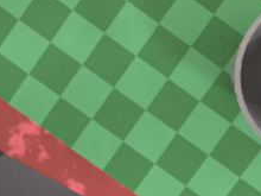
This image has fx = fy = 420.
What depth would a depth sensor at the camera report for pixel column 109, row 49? 13.0 inches
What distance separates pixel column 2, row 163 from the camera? 38.7 inches
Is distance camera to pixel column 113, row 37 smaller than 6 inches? no
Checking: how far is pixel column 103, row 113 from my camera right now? 13.2 inches
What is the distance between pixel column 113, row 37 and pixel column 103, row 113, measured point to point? 2.4 inches
